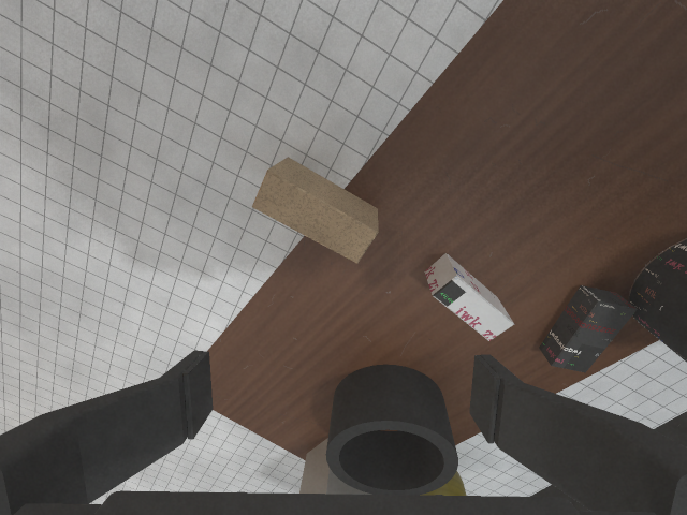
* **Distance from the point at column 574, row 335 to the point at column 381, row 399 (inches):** 5.2
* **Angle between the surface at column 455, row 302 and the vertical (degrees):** 90
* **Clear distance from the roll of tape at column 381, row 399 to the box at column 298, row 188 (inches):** 4.5
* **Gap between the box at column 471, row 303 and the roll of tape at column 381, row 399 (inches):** 2.7
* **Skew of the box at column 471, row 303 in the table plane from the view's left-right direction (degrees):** 39
